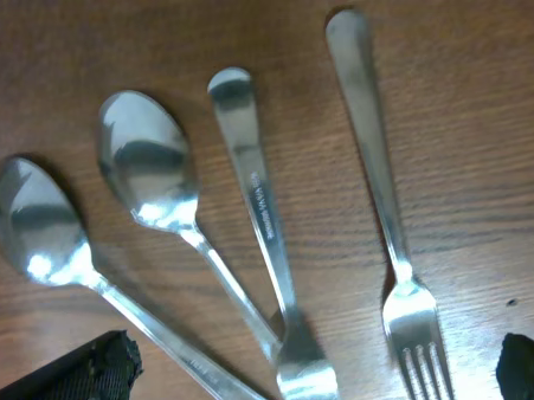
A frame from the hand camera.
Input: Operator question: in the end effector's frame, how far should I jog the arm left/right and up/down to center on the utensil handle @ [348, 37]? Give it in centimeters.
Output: right by 1.5, up by 7.1
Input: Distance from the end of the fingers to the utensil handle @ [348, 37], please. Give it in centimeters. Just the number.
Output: 13.5
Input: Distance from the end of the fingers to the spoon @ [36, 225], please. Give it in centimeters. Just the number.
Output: 15.3
